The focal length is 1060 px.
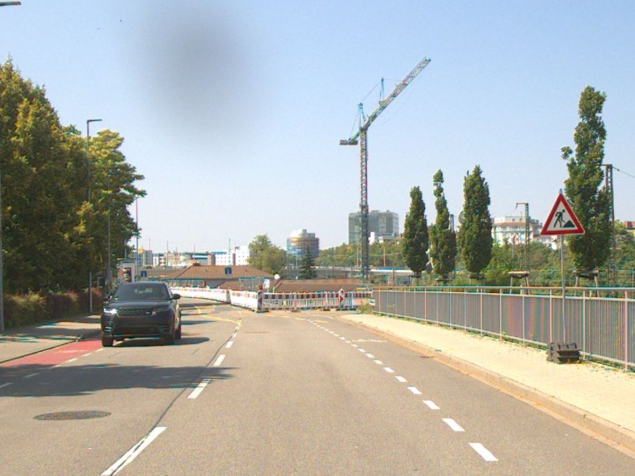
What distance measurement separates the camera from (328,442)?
10.3 meters

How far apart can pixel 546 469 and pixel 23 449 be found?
4947mm

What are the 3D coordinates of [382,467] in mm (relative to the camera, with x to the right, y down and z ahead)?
(555, 1854, 8903)

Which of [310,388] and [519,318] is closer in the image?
[310,388]

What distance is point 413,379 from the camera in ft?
57.4

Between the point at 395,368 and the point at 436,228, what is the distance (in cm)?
2700

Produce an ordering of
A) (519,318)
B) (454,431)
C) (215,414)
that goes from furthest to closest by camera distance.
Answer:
(519,318), (215,414), (454,431)

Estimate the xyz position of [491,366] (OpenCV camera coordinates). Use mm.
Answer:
(3061, 2171, 18492)

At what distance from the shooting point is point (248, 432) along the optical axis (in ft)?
36.1

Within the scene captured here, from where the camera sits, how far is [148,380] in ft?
57.5

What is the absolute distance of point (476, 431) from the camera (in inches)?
440

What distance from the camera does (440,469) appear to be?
29.1ft

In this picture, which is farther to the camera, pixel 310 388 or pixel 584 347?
pixel 584 347

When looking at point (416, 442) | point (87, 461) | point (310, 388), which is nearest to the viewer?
point (87, 461)

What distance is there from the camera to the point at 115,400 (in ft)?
47.7

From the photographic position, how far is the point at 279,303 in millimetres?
61985

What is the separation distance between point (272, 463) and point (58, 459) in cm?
197

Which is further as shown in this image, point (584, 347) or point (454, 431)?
point (584, 347)

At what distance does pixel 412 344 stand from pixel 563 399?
14.4m

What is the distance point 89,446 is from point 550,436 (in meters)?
4.63

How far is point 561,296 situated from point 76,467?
45.7ft

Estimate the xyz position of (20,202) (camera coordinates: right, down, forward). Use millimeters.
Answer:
(-12376, -1399, 45394)

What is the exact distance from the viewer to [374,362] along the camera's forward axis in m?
21.3
